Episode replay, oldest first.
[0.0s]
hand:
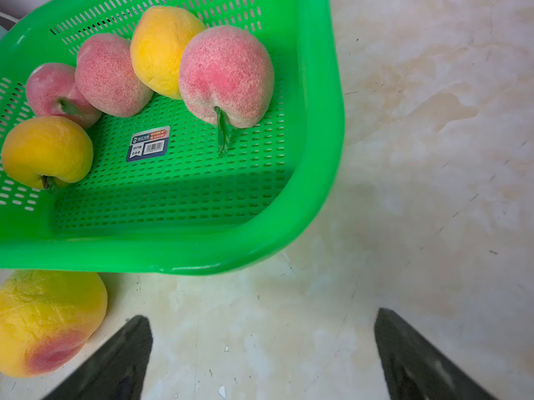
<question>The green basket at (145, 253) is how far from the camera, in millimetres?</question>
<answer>126</answer>
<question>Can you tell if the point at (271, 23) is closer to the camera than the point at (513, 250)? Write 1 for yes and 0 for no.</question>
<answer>0</answer>
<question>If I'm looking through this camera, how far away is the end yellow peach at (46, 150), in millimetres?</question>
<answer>249</answer>
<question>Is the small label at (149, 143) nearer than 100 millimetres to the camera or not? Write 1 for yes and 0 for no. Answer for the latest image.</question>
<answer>0</answer>
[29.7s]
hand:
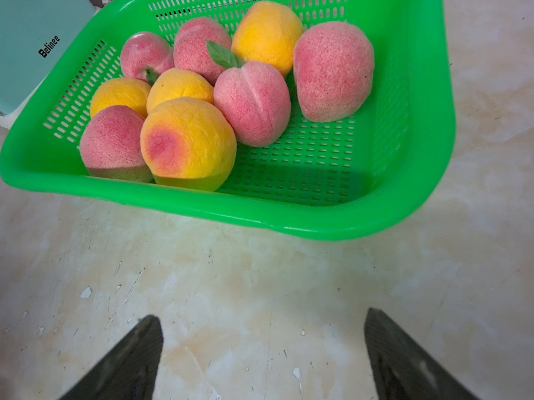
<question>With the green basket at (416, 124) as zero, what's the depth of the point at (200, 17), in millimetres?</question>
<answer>129</answer>
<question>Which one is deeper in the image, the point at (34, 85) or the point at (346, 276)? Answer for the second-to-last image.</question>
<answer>point at (34, 85)</answer>
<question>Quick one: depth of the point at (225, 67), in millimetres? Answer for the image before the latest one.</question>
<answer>181</answer>
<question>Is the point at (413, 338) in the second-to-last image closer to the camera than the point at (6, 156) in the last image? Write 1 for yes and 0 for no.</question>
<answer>1</answer>
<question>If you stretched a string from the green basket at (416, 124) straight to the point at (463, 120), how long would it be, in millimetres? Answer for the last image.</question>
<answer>127</answer>
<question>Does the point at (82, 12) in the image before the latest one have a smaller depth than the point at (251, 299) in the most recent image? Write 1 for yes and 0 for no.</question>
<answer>0</answer>
